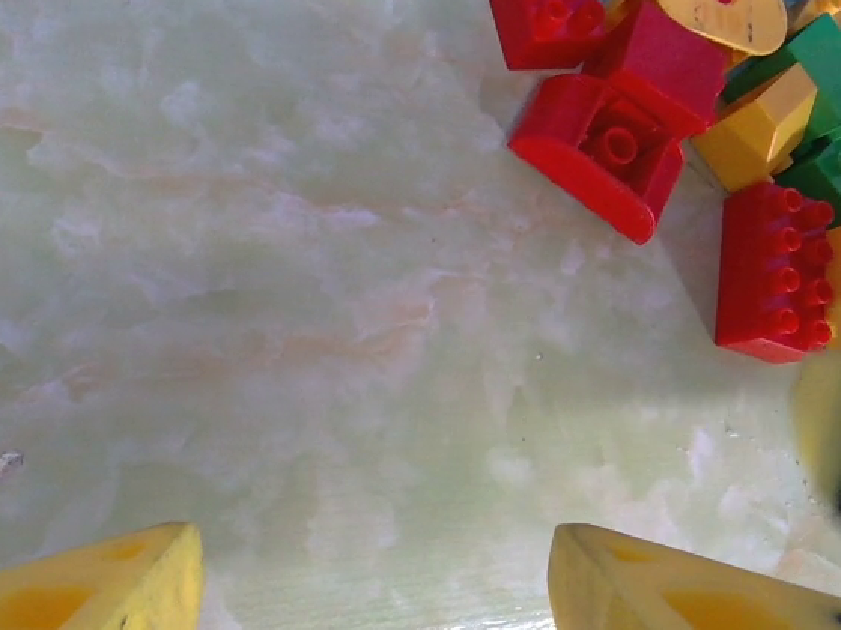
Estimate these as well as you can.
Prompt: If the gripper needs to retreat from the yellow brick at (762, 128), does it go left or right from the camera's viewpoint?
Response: left

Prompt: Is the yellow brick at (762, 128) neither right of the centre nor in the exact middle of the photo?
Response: no

